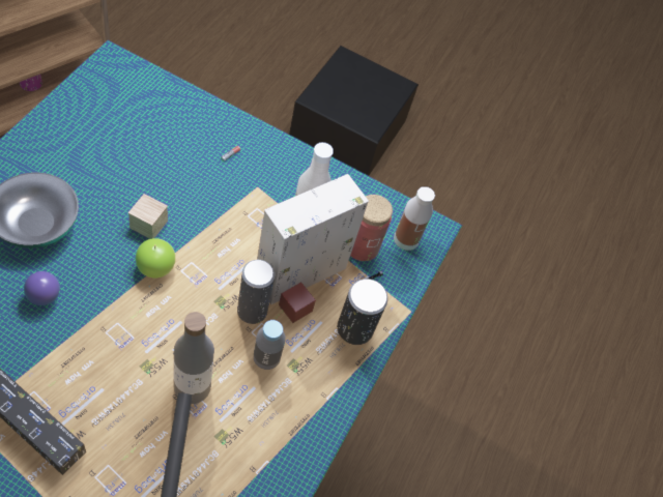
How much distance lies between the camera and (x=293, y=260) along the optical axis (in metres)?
1.326

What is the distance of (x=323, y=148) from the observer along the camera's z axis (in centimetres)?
133.2

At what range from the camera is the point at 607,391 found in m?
2.493

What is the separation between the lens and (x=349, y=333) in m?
1.376

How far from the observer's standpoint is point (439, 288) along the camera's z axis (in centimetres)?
259.8

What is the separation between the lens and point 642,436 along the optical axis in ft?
7.974

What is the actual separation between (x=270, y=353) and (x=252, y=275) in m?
0.129

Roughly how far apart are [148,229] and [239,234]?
16.6cm

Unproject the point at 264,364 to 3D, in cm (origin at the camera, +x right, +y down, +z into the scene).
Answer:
(-11.1, 19.3, 134.0)

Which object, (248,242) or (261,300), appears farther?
(248,242)

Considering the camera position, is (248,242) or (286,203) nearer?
(286,203)

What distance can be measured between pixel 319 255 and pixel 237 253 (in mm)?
180

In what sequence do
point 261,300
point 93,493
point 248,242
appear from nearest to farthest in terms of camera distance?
point 93,493, point 261,300, point 248,242

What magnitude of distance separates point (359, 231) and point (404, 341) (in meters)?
1.105

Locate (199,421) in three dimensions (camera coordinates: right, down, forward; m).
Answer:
(-0.210, 0.276, 1.288)

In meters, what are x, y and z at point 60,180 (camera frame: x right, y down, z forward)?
(-0.481, -0.120, 1.435)

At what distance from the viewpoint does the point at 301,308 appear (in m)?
1.380

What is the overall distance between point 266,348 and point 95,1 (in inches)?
55.60

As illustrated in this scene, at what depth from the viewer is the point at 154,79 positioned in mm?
1662

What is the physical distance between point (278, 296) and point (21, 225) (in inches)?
18.54

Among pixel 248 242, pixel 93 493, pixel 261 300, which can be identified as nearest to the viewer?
pixel 93 493

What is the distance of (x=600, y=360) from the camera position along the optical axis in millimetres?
2548
